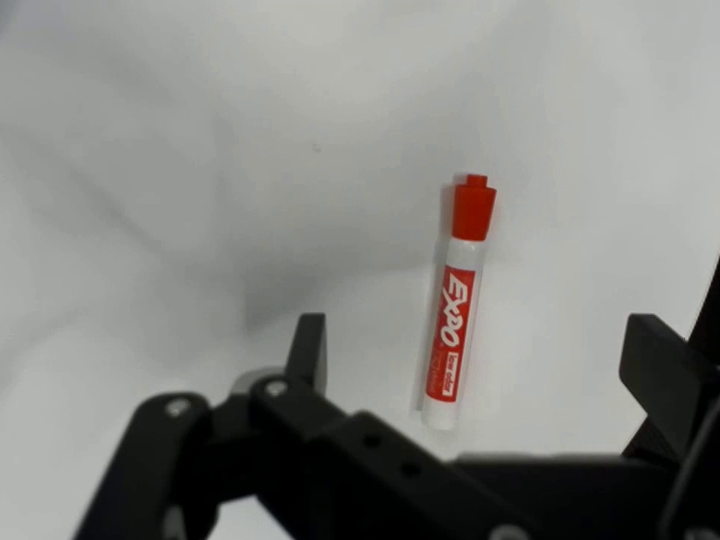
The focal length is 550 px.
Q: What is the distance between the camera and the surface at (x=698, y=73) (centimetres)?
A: 24 cm
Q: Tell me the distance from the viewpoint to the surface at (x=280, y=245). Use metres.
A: 0.25 m
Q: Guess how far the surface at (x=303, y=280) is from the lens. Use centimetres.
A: 26 cm
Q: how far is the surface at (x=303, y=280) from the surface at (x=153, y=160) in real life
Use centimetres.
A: 8 cm
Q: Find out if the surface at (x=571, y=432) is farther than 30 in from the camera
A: no
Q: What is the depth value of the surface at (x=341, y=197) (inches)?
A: 10 in
